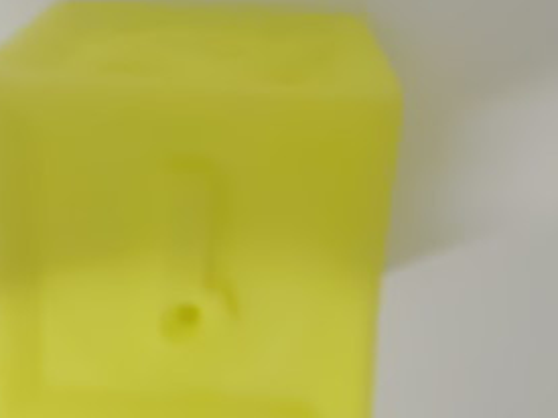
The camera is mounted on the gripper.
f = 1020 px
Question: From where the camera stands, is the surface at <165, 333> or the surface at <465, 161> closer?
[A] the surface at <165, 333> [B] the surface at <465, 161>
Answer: A

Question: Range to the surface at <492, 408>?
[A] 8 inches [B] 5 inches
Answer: A

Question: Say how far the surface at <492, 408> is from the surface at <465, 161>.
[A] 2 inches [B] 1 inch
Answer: A

